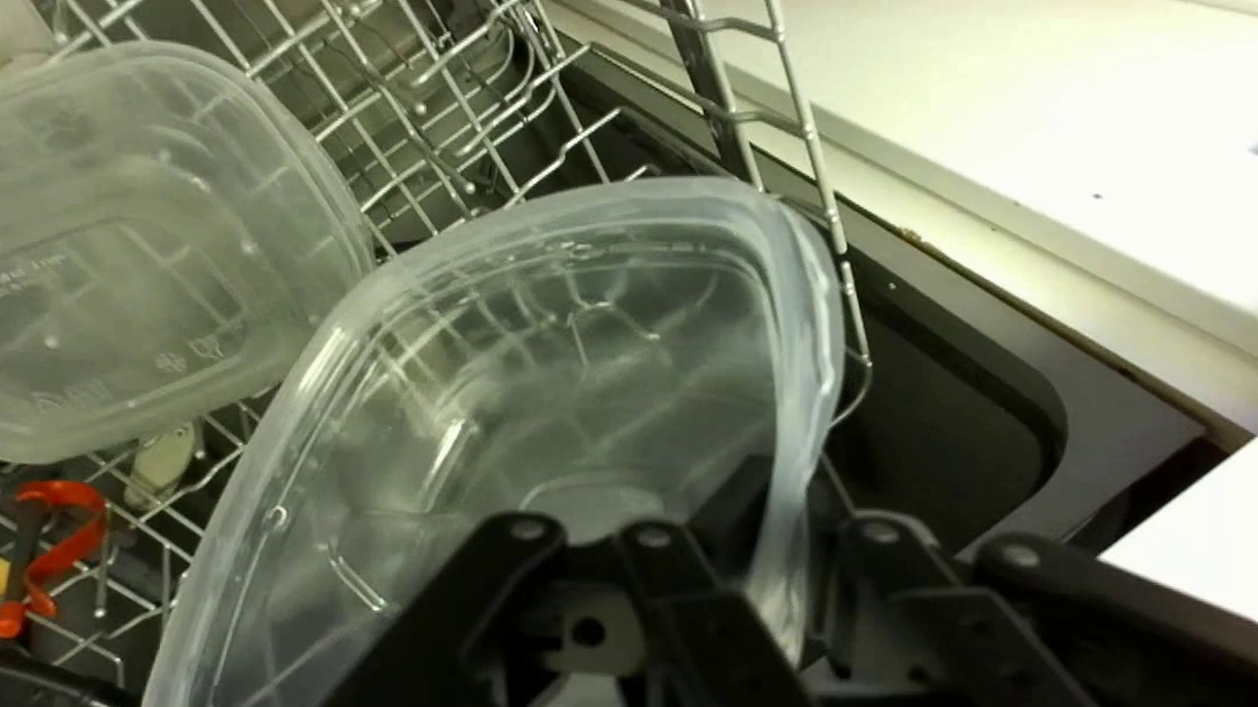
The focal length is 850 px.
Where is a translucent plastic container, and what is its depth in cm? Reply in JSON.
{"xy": [122, 245], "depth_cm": 35.1}
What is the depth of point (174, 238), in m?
0.357
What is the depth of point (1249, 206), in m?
0.333
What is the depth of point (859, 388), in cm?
42.9
